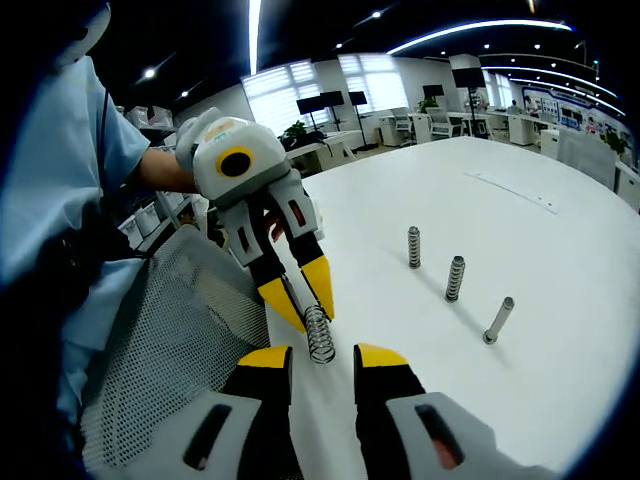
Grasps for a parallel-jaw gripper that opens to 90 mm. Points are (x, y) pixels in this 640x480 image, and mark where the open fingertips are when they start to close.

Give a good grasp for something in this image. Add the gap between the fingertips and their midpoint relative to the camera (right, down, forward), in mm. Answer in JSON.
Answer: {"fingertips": [[401, 249], [427, 248]], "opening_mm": 36, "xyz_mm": [118, 2, 259]}

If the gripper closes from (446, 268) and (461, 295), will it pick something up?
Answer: Yes

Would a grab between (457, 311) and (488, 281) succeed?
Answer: No

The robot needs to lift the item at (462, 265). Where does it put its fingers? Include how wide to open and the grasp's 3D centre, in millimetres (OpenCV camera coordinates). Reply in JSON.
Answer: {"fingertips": [[436, 270], [475, 290]], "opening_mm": 53, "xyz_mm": [143, 36, 196]}

